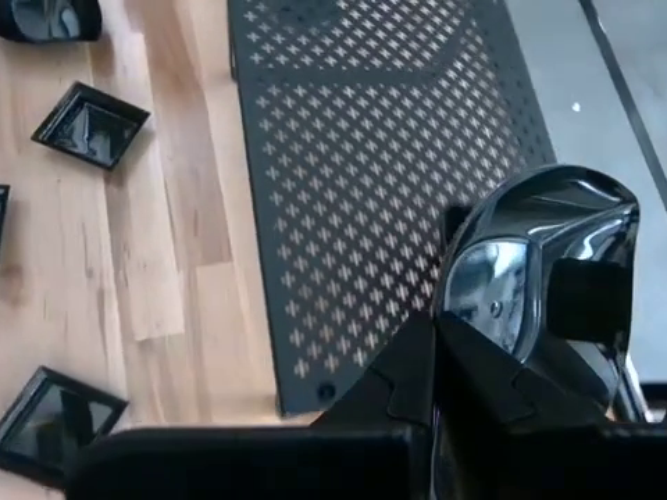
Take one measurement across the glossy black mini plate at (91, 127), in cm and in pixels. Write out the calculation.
Actual span ~ 5.8 cm
Edges: (77, 158), (104, 94)
Span in pixels = sqrt((104 - 77)**2 + (158 - 94)**2) = 69 px
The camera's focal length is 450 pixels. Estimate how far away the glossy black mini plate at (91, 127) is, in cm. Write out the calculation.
Distance from the camera = focal length * actual span / span in pixels = 450 * 5.8 / 69 = 37.8 cm
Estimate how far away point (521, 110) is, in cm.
33.5
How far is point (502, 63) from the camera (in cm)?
34.2
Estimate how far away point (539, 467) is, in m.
0.05
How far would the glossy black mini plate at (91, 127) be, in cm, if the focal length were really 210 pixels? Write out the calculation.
Distance from the camera = focal length * actual span / span in pixels = 210 * 5.8 / 69 = 17.7 cm
